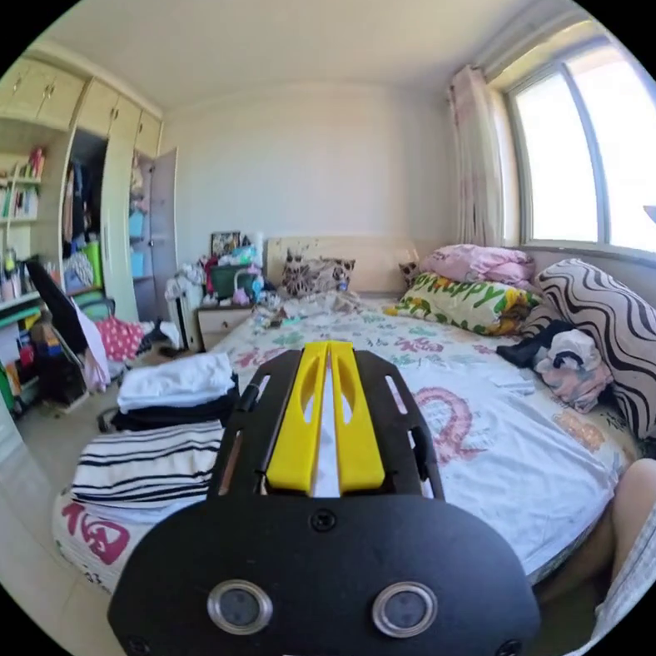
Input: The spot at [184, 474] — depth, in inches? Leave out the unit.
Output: 12.2
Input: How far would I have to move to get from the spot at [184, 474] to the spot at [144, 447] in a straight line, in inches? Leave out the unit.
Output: 5.0
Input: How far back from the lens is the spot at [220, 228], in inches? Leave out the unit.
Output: 92.5
